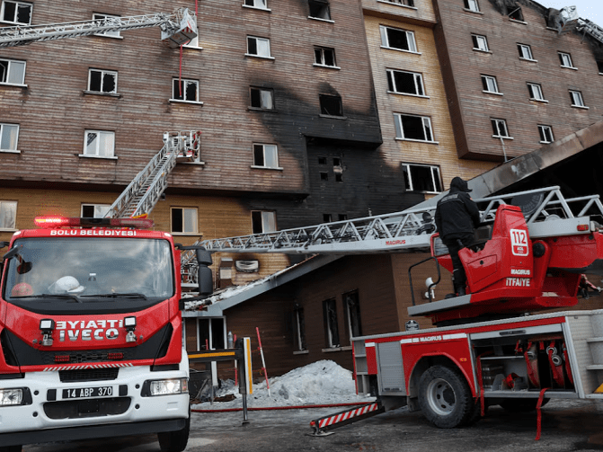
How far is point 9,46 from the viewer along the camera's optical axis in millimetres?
18854

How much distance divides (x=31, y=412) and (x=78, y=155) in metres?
16.3

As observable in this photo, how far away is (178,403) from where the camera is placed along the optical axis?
5714mm

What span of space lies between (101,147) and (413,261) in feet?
45.0

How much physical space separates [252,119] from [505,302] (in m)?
17.3

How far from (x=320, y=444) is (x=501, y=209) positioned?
13.6 feet

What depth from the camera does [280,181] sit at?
875 inches

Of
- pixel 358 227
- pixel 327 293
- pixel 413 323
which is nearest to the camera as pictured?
pixel 413 323

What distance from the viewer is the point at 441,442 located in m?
6.17

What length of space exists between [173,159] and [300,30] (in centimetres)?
1045

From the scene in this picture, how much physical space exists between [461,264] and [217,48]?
18983 millimetres

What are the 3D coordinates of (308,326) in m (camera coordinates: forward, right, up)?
(18.87, 0.27, -3.85)

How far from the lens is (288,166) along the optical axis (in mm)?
22571

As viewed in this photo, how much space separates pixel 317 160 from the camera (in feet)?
79.2

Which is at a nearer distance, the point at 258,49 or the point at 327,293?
the point at 327,293

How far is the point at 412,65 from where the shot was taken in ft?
90.4

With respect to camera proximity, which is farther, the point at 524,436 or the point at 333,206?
the point at 333,206

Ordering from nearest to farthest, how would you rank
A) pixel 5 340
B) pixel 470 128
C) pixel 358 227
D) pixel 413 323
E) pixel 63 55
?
pixel 5 340, pixel 413 323, pixel 358 227, pixel 63 55, pixel 470 128

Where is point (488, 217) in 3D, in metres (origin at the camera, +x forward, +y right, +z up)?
(9.13, 3.44, 0.17)

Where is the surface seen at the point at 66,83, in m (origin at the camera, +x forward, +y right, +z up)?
(20.35, -9.82, 5.96)

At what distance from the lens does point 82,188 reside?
1996cm

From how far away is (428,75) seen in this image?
27.7 metres

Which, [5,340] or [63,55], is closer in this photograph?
[5,340]
